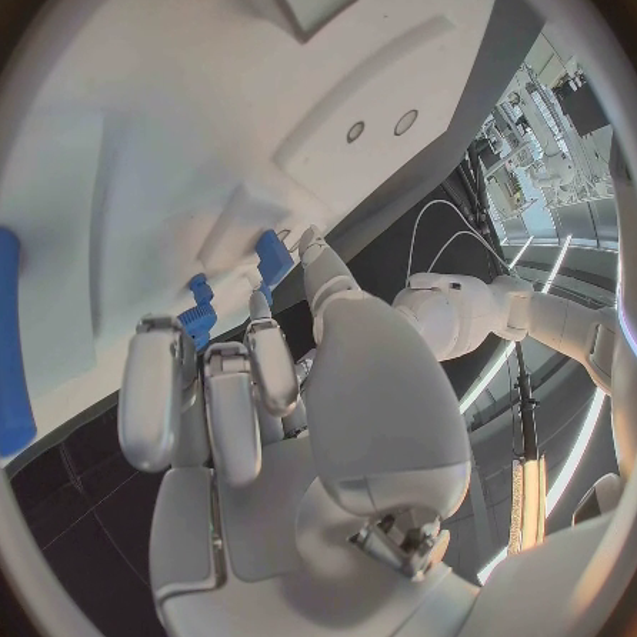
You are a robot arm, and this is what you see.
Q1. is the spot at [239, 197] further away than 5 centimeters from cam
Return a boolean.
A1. True

